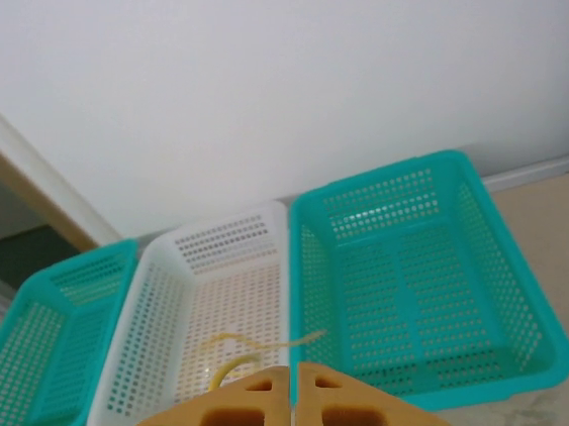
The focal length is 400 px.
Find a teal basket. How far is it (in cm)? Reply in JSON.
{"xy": [412, 275], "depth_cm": 57.0}
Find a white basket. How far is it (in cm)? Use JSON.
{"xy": [210, 278], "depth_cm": 71.8}
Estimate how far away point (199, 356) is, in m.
0.611
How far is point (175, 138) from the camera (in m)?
0.684
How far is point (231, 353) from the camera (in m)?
0.592
